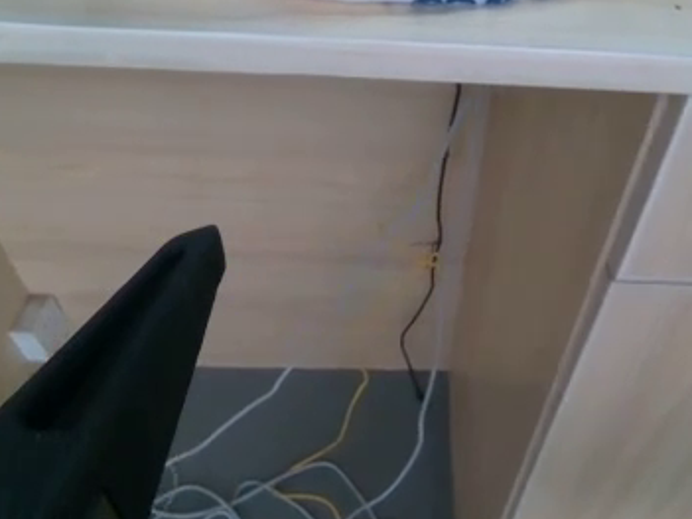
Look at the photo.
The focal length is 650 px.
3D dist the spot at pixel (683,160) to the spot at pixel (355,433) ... 931 mm
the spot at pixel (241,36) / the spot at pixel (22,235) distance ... 904 mm
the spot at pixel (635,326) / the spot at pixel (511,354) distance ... 215 mm
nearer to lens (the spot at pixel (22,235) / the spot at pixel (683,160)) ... The spot at pixel (683,160)
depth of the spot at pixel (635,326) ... 421 mm
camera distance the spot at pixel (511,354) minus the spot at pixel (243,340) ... -591 mm
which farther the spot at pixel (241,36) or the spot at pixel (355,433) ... The spot at pixel (355,433)
